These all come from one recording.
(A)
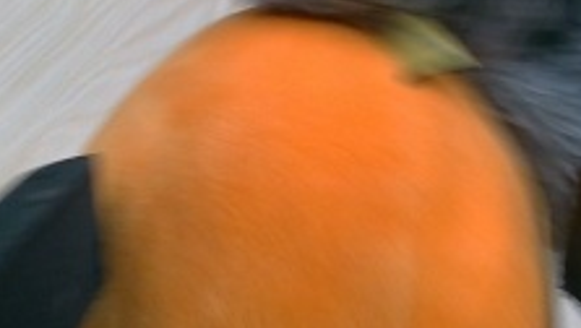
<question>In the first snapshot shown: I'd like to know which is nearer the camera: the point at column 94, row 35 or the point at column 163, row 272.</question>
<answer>Should be the point at column 163, row 272.</answer>
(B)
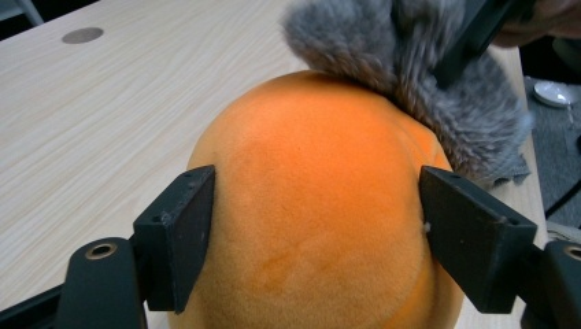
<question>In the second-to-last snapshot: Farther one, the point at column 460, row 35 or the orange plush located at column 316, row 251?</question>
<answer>The point at column 460, row 35, it's more distant.</answer>
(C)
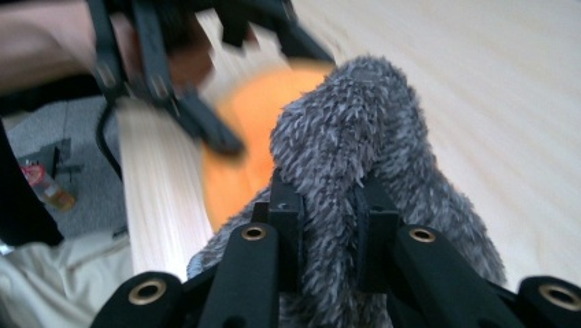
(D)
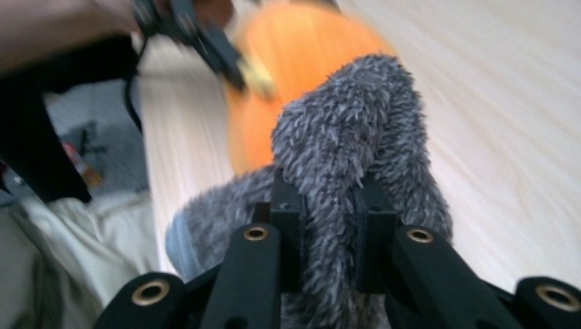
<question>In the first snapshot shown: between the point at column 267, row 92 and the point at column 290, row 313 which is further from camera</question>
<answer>The point at column 267, row 92, I'd say.</answer>
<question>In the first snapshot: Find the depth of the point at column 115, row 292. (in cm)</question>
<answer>The point at column 115, row 292 sits about 8.5 cm away.</answer>
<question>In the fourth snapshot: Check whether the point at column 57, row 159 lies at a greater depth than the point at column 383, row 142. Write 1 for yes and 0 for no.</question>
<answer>1</answer>
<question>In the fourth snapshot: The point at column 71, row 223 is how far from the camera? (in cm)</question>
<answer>The camera is 33.0 cm from the point at column 71, row 223.</answer>
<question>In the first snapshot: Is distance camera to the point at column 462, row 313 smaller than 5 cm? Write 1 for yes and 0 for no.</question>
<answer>0</answer>
